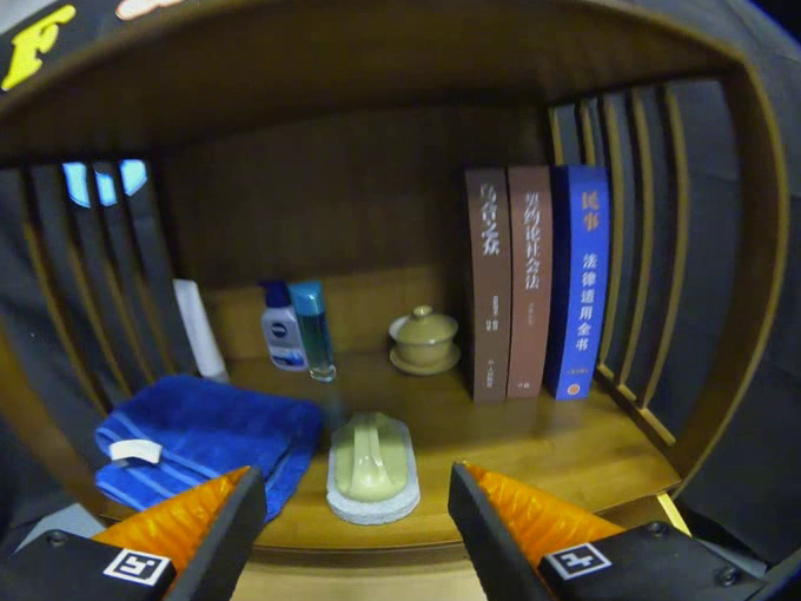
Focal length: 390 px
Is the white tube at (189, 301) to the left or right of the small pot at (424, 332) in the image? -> left
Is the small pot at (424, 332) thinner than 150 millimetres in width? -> Yes.
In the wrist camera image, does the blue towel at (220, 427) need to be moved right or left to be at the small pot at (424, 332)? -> right
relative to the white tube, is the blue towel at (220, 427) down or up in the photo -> down
